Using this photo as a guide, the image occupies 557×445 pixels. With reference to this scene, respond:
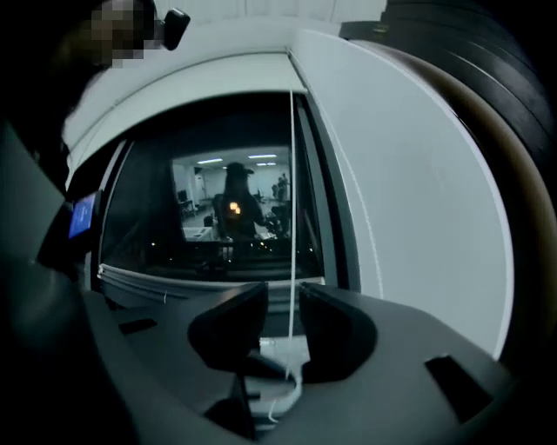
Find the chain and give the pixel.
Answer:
(294, 192)

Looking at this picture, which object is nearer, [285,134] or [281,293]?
[281,293]

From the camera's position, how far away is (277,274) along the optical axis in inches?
11.54

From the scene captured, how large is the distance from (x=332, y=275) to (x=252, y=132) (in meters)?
0.490

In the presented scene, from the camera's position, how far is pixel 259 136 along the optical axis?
39.6cm

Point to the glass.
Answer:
(226, 209)

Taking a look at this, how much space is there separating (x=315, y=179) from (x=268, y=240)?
196 millimetres

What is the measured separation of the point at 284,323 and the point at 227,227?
0.270 meters

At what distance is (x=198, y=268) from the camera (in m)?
0.300

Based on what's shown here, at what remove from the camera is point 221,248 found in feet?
1.048

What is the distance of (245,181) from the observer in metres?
0.358

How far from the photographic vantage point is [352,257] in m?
0.248

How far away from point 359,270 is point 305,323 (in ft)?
0.711

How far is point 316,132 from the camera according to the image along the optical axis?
352 mm

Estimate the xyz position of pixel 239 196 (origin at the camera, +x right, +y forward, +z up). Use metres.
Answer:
(-0.109, 0.349, 0.065)

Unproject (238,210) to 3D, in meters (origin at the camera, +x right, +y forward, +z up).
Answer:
(-0.111, 0.341, 0.026)

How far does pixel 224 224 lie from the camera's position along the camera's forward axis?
0.333 metres

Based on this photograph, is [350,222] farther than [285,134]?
No
